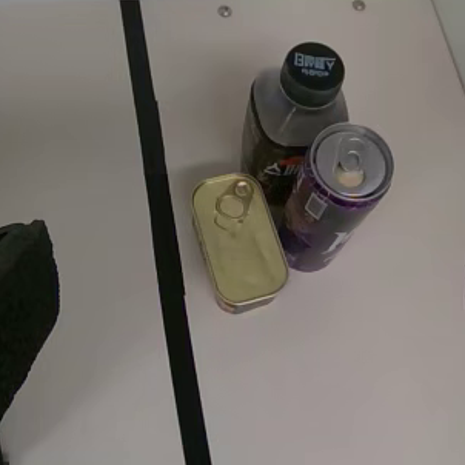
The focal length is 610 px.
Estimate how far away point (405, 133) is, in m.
0.581
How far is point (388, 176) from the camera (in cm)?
38.4
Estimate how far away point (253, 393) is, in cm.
46.0
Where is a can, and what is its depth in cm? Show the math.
Pixel: (347, 171)
Edges: (298, 183), (366, 214)
Apparent size = √((366 - 298)² + (214 - 183)²) = 75 px
Actual size ≈ 4.8 cm
Distance from the camera = focal length · actual size / apparent size = 610 · 4.8 / 75 = 39.0 cm
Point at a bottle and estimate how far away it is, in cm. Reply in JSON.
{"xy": [296, 102], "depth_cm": 39.4}
